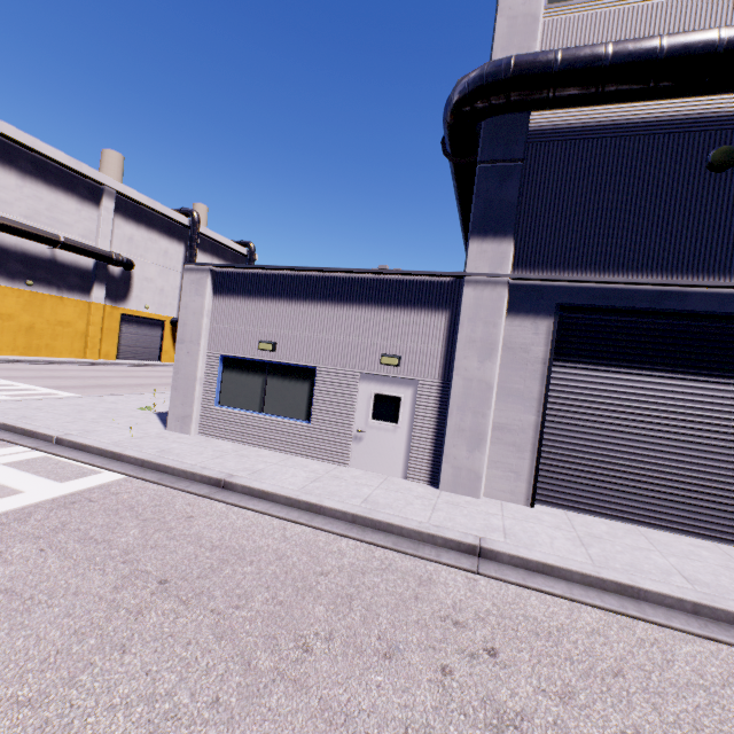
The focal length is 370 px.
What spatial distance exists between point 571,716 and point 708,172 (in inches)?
362

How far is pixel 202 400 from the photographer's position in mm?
10711

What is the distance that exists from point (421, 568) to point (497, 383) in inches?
170

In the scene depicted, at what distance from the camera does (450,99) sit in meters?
8.14

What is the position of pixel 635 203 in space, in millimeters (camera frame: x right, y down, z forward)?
(5467, -3322, 7461)

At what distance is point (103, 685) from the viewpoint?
3119mm

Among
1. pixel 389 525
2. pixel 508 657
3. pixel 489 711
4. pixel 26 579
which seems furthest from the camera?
pixel 389 525

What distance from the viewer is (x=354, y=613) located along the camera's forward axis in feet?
14.3

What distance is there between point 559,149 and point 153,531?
10618 millimetres

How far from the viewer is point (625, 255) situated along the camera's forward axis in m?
7.50

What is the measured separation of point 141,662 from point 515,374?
7582 millimetres

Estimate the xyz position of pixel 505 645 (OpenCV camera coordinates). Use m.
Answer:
(1.56, 3.13, 4.14)

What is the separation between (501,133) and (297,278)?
583 centimetres

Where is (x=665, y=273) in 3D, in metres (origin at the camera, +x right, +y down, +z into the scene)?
(5.93, -1.85, 7.28)

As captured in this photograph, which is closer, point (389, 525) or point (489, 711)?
point (489, 711)

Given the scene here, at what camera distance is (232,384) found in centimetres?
1055

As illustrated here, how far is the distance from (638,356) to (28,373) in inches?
1118

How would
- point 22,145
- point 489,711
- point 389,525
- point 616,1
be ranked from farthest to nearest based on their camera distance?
point 22,145
point 616,1
point 389,525
point 489,711

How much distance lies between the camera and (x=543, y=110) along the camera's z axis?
7.59 m

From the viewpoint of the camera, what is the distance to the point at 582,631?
4.52 meters

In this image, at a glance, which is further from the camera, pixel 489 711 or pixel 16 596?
pixel 16 596

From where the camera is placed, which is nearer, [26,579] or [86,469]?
[26,579]

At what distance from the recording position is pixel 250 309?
10.3m
